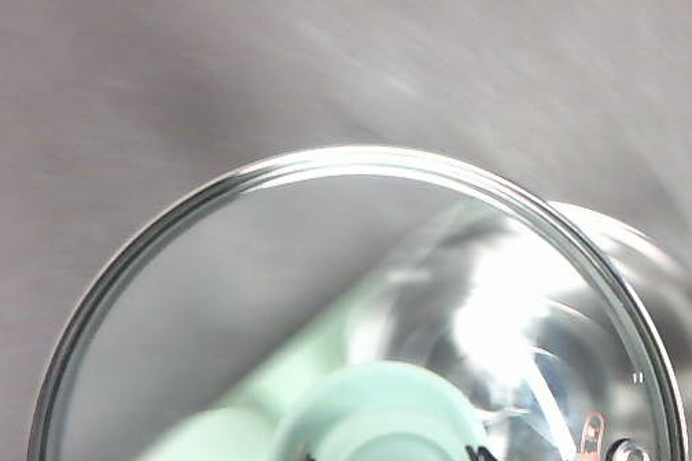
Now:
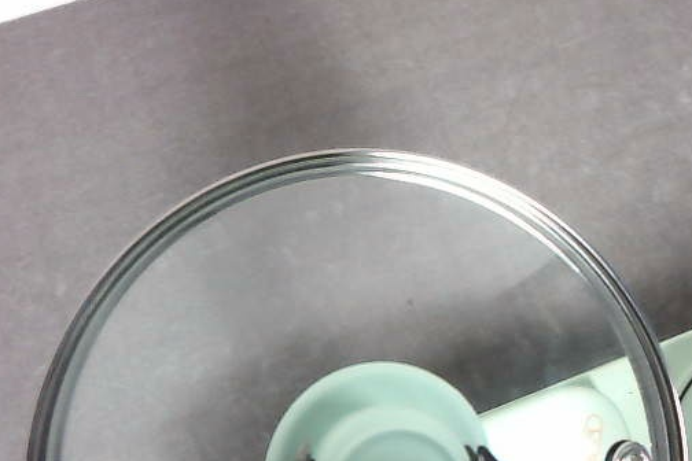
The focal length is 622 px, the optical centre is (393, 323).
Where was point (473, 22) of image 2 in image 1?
[77, 21]
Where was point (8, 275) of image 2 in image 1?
out of view
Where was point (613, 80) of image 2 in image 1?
[248, 41]
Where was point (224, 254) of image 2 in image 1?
out of view
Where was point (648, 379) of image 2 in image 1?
moved
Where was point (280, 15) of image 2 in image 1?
out of view
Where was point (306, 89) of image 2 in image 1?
out of view
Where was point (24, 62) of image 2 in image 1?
out of view
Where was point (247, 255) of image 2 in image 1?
out of view
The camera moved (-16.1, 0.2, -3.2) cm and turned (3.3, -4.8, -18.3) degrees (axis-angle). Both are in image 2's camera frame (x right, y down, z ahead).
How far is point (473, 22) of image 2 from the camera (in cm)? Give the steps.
Same point in image 1: (77, 21)
Lens distortion: small
Corrected for the turn = (77, 21) rotated by (-3.3, 4.8, 18.3) degrees = (244, 2)
Shift in x = 244 - 473 = -229 px
Pixels from centre = 244 - 393 = -149 px
Depth = (focal length × move right - pixels from centre × move ahead) / shift = (622 × (-16.1) - (-149) × (-3.2)) / (-229) = (-10014.2 - 476.8) / (-229) = -10491 / (-229) = 45.8 cm
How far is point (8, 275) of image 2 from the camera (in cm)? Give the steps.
Same point in image 1: out of view, so can't triangulate
Depth ≈ 40.1 cm
